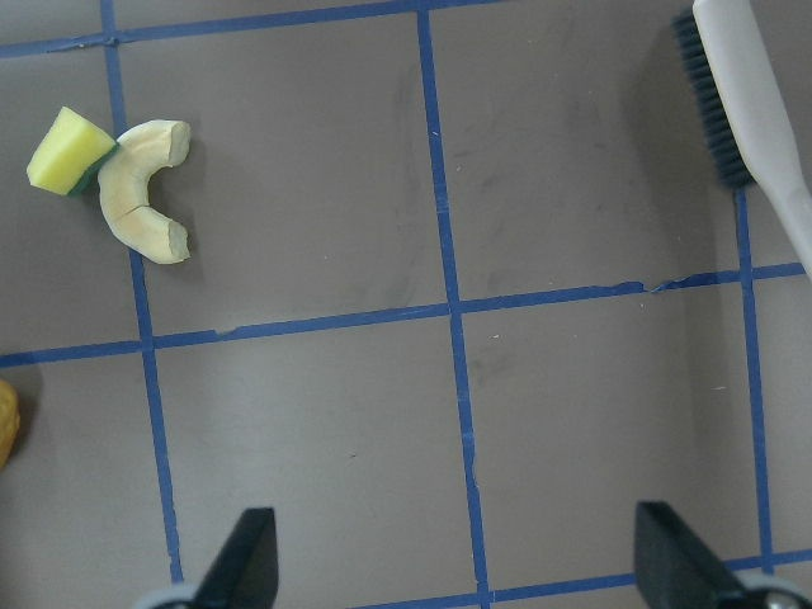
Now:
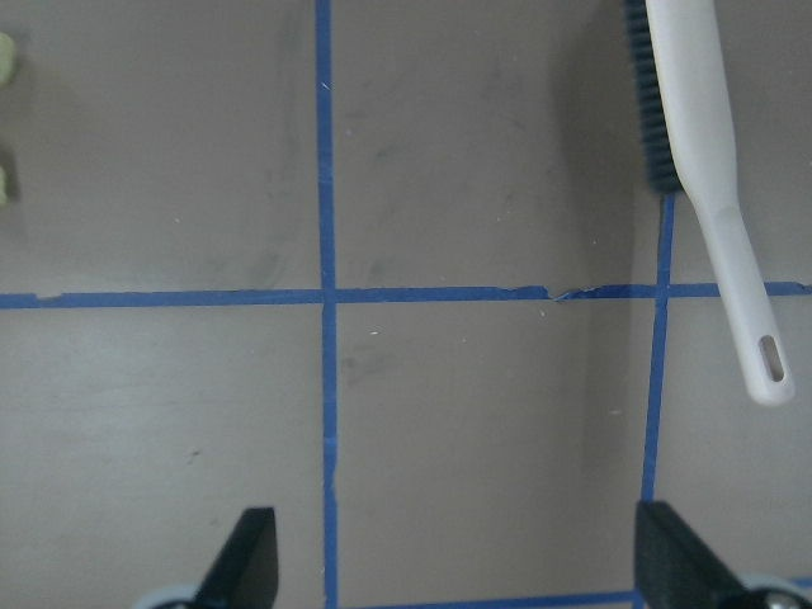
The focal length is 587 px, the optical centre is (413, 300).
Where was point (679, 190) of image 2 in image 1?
[749, 183]
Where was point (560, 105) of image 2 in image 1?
[634, 126]
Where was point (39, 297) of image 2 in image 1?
[219, 332]
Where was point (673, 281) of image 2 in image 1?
[754, 264]
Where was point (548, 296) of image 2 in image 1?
[645, 289]
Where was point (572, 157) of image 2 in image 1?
[650, 168]
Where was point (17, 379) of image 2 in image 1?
[202, 404]
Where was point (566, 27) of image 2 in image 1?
[631, 61]
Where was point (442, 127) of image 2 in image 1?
[536, 156]
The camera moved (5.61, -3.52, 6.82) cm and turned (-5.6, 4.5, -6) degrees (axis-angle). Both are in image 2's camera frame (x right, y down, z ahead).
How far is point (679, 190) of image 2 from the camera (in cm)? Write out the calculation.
Same point in image 1: (749, 183)
Lens distortion: small
Without the rotation = (749, 183) rotated by (5.6, -4.5, 6) degrees = (710, 161)
Shift in x = 710 − 679 = 31 px
Pixels from centre = 710 − 413 = 297 px
Depth = (focal length × move right − pixels from centre × move ahead) ÷ shift = (587 × 5.61 − 297 × 6.82) ÷ 31 = (3293.07 − 2025.54) ÷ 31 = 1267.53 ÷ 31 = 40.9 cm
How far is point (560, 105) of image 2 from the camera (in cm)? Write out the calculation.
Same point in image 1: (634, 126)
Lens distortion: small
Without the rotation = (634, 126) rotated by (5.6, -4.5, 6) degrees = (609, 90)
Shift in x = 609 − 560 = 49 px
Pixels from centre = 609 − 413 = 196 px
Depth = (focal length × move right − pixels from centre × move ahead) ÷ shift = (587 × 5.61 − 196 × 6.82) ÷ 49 = (3293.07 − 1336.72) ÷ 49 = 1956.35 ÷ 49 = 39.9 cm
